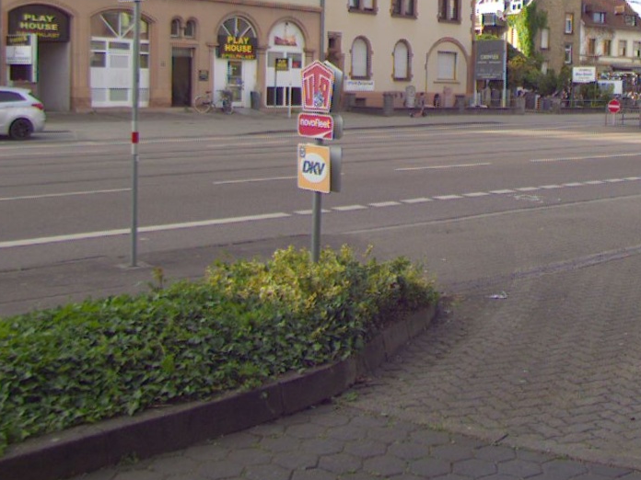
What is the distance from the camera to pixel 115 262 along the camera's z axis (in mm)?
8799

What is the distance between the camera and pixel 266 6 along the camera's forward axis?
137ft

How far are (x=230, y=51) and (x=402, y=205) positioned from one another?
96.6 ft

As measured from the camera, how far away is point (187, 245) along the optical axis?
9.62 m

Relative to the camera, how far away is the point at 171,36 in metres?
38.8

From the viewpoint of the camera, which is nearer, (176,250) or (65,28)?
(176,250)

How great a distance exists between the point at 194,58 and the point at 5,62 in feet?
27.6

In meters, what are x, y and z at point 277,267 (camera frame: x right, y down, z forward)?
(-0.28, 0.17, 6.32)

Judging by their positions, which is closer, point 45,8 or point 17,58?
point 45,8

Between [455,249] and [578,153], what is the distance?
1310 centimetres

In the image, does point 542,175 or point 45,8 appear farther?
point 45,8

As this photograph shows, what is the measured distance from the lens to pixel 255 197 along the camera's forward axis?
13.7 metres

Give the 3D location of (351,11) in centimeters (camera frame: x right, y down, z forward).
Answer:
(157, -1118, 4551)

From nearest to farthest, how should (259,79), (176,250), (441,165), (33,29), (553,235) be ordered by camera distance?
1. (176,250)
2. (553,235)
3. (441,165)
4. (33,29)
5. (259,79)

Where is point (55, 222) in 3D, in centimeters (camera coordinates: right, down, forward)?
(-309, -22, 1126)

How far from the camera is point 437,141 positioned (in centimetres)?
2509

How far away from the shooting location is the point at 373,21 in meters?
46.7

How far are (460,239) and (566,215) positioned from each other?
248cm

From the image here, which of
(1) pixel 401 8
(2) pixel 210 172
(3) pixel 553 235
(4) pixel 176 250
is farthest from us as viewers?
(1) pixel 401 8

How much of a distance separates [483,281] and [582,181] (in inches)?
351

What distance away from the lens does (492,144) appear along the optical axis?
23.8 metres

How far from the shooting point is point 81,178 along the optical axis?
50.0 feet

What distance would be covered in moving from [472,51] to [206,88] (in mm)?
18556
